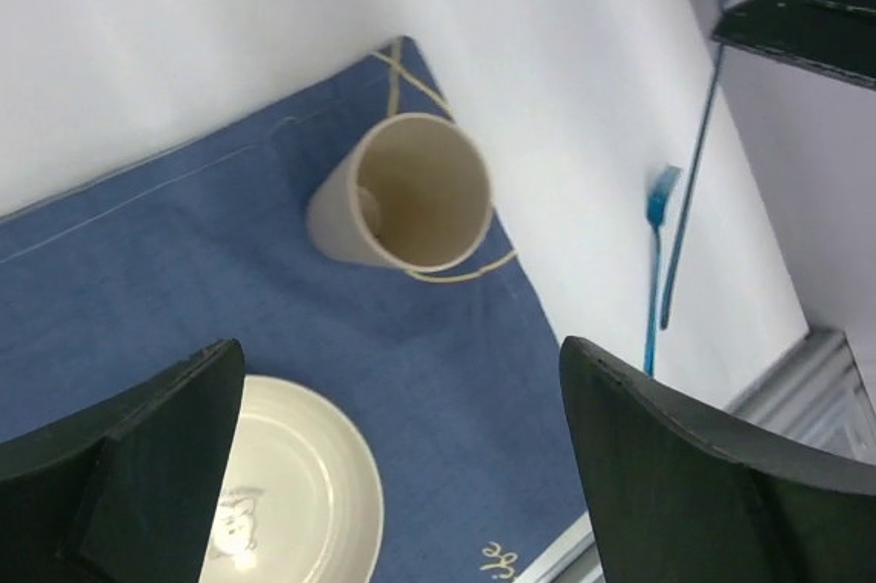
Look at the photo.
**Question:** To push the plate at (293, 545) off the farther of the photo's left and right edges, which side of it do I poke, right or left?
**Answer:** Left

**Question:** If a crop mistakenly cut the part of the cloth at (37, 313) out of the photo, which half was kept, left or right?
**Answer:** Right

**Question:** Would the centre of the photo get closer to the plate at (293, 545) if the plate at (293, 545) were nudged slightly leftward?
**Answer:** No

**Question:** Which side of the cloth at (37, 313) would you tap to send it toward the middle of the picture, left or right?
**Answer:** Left

